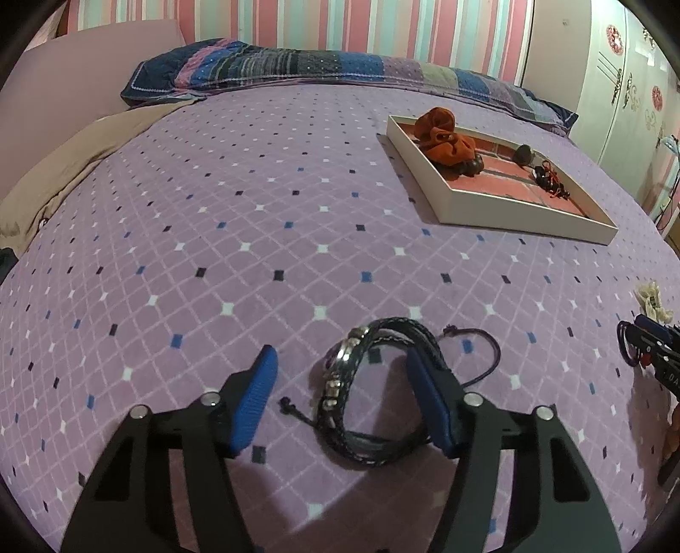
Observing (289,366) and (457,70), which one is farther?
(457,70)

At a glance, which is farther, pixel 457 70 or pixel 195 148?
pixel 457 70

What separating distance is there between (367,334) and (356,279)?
49 mm

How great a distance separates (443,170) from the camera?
28.2cm

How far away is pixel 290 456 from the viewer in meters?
0.092

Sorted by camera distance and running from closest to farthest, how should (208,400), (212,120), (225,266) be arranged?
(208,400)
(225,266)
(212,120)

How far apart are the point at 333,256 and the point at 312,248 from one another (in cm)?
1.6

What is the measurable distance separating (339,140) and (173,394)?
35.3 centimetres

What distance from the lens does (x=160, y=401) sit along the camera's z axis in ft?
0.320

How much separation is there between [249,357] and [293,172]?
201 mm

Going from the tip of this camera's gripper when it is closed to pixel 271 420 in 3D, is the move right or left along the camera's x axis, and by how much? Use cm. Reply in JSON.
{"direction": "left", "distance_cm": 3.0}

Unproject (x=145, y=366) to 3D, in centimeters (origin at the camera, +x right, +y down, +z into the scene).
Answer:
(-10.6, 4.8, 10.7)

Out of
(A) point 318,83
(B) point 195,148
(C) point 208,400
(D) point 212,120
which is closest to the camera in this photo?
(C) point 208,400

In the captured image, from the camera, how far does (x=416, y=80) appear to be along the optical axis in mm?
776

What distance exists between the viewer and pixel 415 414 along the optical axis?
107 millimetres

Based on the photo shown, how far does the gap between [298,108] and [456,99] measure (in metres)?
0.755

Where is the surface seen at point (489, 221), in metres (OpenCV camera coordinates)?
(0.137, -0.052, 0.208)

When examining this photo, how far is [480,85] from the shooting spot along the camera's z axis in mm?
786

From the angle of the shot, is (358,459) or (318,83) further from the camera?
(318,83)

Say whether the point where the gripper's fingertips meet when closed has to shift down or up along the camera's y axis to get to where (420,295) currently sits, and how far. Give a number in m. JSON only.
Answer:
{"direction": "up", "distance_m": 0.025}

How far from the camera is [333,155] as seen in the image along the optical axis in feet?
0.956

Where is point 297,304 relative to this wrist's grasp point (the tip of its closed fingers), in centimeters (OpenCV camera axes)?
(-2.4, -2.0, 1.4)

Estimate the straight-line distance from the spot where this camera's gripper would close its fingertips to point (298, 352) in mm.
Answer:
21

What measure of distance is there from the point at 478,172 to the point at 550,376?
271 millimetres

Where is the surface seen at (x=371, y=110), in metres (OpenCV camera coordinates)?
(0.066, -0.357, 0.472)

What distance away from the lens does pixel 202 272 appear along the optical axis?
155 mm

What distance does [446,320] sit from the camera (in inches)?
5.62
